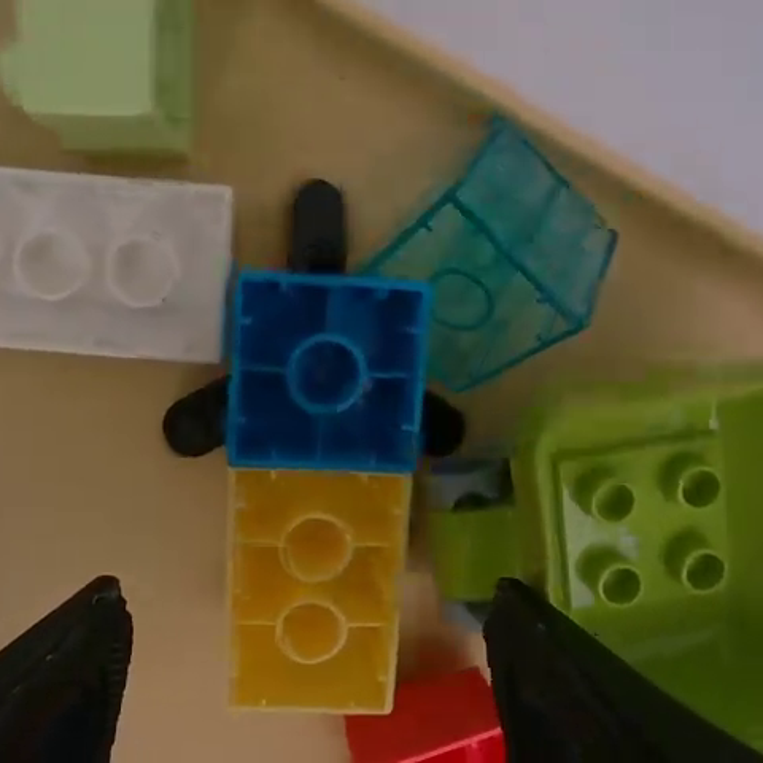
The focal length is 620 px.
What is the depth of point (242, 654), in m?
0.118
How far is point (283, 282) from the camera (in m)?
0.100
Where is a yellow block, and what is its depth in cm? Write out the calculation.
Location: (318, 536)
Edge pixels: (230, 587), (398, 595)
Size in pixels = sqrt((398 - 230)**2 + (595 - 587)**2) = 168 px
Actual size ~ 3.1 cm
Distance = focal length * actual size / size in pixels = 620 * 3.1 / 168 = 11.4 cm
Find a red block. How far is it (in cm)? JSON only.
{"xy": [442, 722], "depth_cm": 12.7}
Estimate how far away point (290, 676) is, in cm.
11.9
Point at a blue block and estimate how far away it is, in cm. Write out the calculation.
Location: (329, 348)
Edge pixels: (323, 467), (332, 275)
Size in pixels = sqrt((332 - 323)**2 + (467 - 275)**2) = 192 px
Actual size ~ 3.2 cm
Distance = focal length * actual size / size in pixels = 620 * 3.2 / 192 = 10.3 cm
